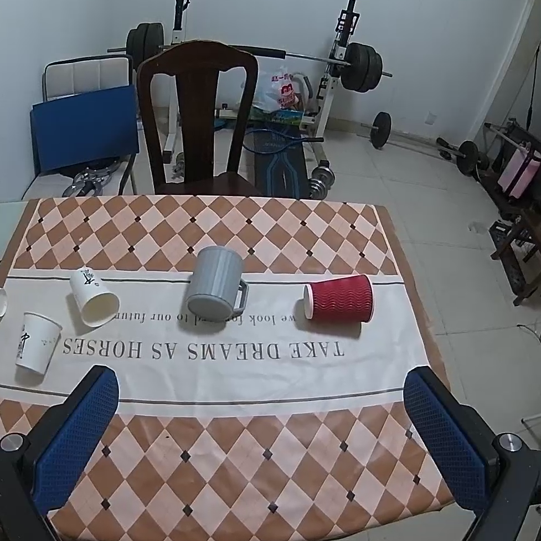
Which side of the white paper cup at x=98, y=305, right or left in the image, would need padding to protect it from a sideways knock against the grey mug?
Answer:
right
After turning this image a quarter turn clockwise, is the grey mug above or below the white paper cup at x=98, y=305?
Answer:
below
